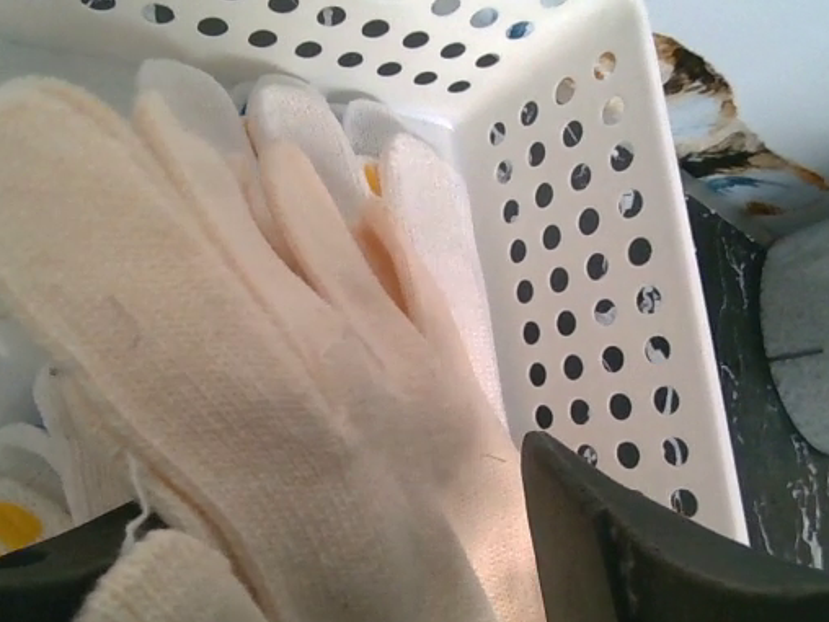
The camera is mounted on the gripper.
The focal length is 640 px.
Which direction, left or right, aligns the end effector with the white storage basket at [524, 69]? right
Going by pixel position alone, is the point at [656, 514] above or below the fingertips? below
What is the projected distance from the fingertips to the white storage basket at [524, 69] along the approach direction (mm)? approx. 134 mm
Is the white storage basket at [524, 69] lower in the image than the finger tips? no
